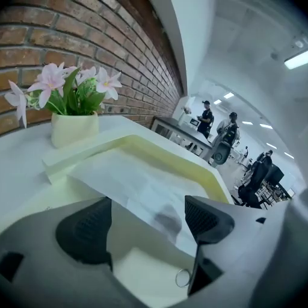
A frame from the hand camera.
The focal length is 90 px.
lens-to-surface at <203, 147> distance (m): 1.047
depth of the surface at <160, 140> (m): 0.464
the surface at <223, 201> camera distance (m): 0.157
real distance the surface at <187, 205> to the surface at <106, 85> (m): 0.237
